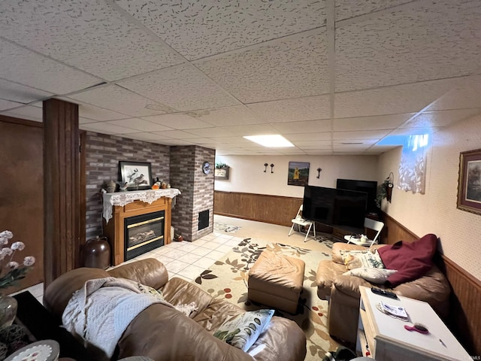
(1) Find out if the white knitted blanket at (x=107, y=310) is farther than 0.8 m from the camera
True or false?
Solution: True.
(2) What is the direct line distance between the red blanket at (x=409, y=259) and the white lace mantel runner at (x=134, y=197)?
Solution: 3.5 m.
(3) Camera distance of pixel (x=62, y=287)?
Solution: 1.7 m.
(4) So how far away from us is the white lace mantel runner in this picture?
Solution: 3.5 m.
